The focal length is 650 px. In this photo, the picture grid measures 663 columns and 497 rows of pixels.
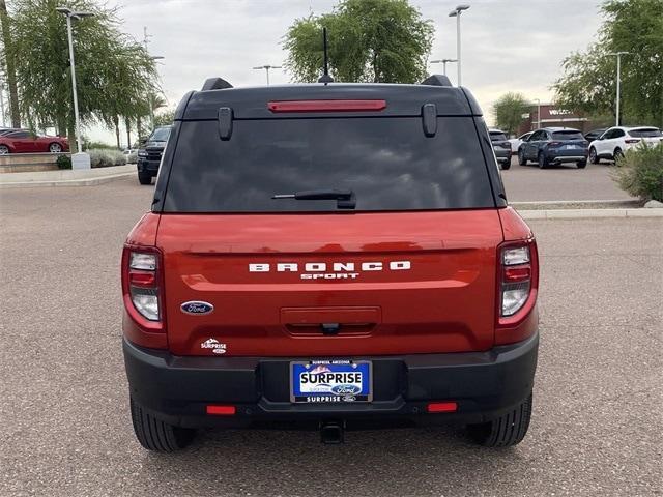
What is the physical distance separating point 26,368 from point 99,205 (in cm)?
1295

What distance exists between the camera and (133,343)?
2951mm

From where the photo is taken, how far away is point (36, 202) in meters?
18.3

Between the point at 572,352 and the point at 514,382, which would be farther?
the point at 572,352

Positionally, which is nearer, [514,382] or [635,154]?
[514,382]

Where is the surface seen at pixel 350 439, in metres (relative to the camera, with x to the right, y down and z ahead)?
(0.11, 1.08, 3.69)

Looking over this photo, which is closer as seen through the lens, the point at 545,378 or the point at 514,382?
the point at 514,382

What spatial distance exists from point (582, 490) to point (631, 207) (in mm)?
11438

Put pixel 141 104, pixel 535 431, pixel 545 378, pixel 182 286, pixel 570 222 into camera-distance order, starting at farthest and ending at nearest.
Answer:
pixel 141 104
pixel 570 222
pixel 545 378
pixel 535 431
pixel 182 286

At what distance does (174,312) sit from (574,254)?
7.55m

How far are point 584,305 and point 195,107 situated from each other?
4.85m

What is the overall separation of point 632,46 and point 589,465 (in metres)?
43.9

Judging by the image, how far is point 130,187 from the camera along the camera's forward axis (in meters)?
23.0

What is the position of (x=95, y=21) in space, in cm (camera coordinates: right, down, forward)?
(-1055, -1018, 2923)

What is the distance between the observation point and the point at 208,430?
3795 millimetres

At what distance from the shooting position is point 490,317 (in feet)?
9.21

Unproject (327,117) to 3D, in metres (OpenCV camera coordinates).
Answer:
(-0.02, -0.59, 2.94)

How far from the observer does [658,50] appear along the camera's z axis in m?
38.6

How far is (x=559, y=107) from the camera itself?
5828 cm

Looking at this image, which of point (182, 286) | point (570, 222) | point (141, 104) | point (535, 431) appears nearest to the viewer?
point (182, 286)

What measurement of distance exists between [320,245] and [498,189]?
0.84 m

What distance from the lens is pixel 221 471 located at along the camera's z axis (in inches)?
131

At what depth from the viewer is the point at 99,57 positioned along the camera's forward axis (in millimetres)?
28719
